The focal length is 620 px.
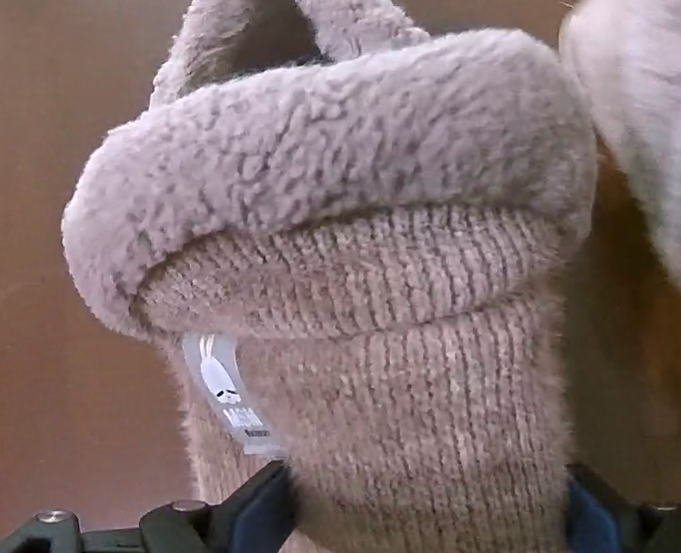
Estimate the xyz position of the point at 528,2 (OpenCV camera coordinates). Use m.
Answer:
(0.088, -0.139, 0.275)

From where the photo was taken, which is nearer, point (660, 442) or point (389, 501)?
point (389, 501)

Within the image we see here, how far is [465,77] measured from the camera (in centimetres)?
9.5

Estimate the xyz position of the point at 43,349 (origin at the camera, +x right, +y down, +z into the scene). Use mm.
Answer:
(-141, 31, 265)

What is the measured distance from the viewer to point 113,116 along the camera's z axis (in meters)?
0.305

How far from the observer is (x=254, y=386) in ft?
0.410

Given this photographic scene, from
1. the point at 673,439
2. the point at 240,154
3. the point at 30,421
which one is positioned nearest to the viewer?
the point at 240,154

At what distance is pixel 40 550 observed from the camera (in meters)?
0.085

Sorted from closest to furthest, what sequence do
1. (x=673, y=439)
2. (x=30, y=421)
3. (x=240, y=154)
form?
(x=240, y=154) < (x=673, y=439) < (x=30, y=421)

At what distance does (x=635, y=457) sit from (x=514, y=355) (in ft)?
0.386

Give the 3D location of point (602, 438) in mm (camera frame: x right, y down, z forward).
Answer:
(91, 56, 197)

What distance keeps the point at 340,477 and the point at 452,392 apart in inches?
1.20

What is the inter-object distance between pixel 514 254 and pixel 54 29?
1.215 feet

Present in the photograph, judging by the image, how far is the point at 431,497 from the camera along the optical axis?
116 millimetres

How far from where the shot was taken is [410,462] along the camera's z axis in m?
0.115

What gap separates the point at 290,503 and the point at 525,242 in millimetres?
75

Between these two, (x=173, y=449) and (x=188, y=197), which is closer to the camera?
(x=188, y=197)

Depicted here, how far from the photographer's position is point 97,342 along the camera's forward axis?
0.258 metres

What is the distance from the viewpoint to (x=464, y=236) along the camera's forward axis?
4.12 inches

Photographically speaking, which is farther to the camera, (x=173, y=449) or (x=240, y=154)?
(x=173, y=449)

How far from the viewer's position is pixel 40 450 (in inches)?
9.72
